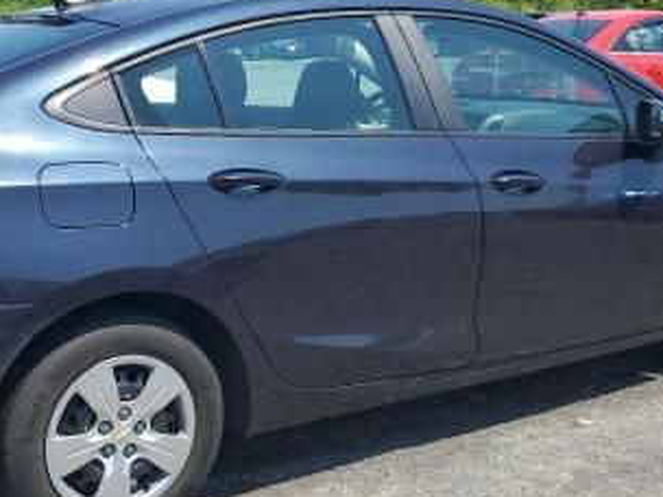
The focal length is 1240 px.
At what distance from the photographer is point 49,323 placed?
3420 mm

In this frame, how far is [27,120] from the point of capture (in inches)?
138

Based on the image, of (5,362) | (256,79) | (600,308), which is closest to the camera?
(5,362)

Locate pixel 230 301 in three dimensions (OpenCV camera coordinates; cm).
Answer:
(-31, 16, 377)

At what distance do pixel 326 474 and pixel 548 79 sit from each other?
1.72 metres

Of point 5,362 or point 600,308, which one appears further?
point 600,308

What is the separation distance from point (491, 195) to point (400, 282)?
50 centimetres

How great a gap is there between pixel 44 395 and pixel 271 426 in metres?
0.86

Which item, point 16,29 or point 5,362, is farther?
point 16,29

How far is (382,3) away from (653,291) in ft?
5.41

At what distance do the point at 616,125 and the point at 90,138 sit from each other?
7.47ft

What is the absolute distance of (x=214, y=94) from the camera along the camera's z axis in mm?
3904

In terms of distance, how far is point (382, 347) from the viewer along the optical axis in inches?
165

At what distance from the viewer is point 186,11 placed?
4006mm

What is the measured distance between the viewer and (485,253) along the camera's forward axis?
439 cm

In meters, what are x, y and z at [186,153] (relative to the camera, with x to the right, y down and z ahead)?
(-0.44, -0.29, 3.73)

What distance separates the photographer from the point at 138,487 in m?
3.71

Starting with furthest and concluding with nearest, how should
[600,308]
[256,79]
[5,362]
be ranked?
[600,308] > [256,79] > [5,362]

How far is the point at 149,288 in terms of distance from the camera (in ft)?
11.8

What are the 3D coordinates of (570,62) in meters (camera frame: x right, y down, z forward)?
(0.92, -0.72, 4.88)

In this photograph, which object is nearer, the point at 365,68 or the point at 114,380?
the point at 114,380

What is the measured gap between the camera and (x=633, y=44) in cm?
1370

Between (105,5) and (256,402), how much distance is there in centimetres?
148
